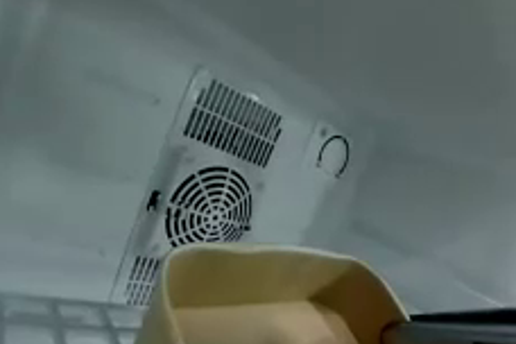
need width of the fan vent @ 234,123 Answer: 4.8 centimeters.
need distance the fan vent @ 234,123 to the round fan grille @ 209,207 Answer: 7.0 centimeters.
